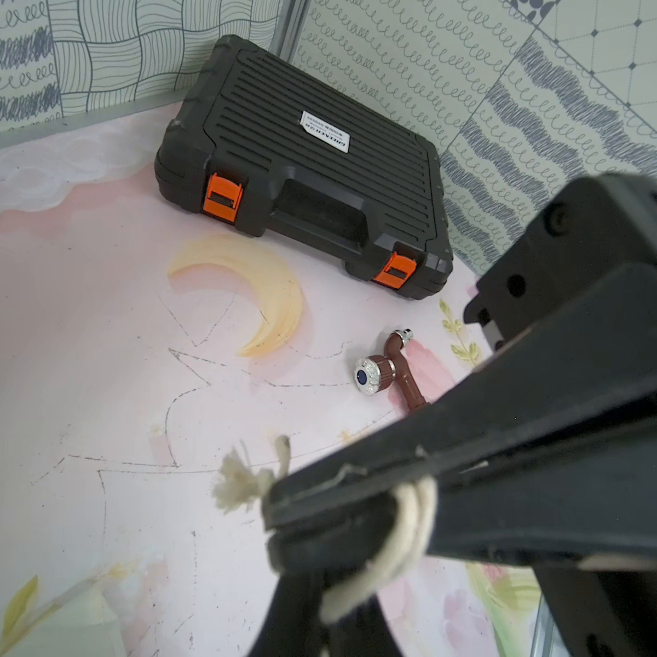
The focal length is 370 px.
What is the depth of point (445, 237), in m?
0.49
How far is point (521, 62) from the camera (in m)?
0.51
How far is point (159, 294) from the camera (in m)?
0.38
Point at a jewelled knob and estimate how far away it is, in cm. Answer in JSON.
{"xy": [379, 376], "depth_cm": 39.4}
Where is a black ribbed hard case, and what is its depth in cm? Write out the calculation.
Pixel: (306, 170)
Edges: (181, 106), (453, 253)
Apparent size = sqrt((453 - 181)**2 + (253 - 106)**2) = 309 px
Real size ~ 36.3 cm
Depth = focal length * real size / apparent size = 370 * 36.3 / 309 = 43.5 cm
